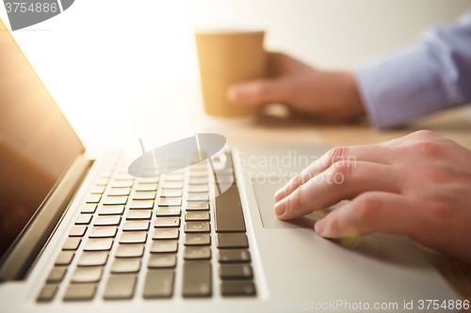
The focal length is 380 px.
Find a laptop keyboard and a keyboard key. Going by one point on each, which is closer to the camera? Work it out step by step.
Laptop keyboard: at (154, 239), depth: about 22.5 cm
Keyboard key: at (229, 211), depth: about 25.7 cm
Depths: 22.5 < 25.7
Closer: laptop keyboard
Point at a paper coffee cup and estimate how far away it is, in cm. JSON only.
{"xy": [228, 67], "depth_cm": 43.0}
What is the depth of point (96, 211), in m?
0.254
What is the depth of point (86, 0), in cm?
50.5
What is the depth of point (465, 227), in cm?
21.6
